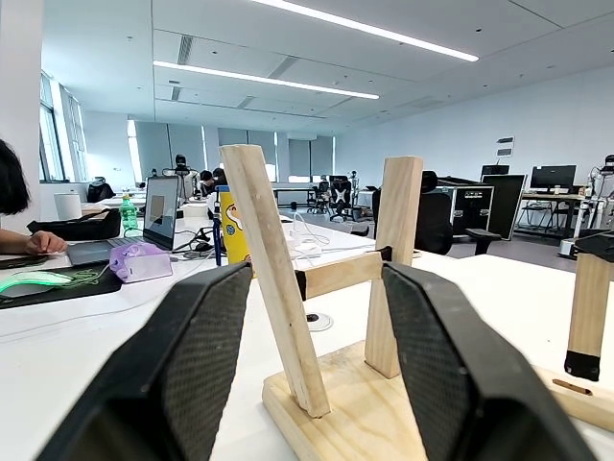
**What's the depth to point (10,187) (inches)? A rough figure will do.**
28 in

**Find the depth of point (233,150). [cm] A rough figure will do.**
18 cm

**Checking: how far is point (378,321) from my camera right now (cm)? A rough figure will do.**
29 cm

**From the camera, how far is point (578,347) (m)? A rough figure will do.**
0.27 m

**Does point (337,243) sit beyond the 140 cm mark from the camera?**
nope

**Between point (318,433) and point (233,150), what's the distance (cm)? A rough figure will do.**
21 cm

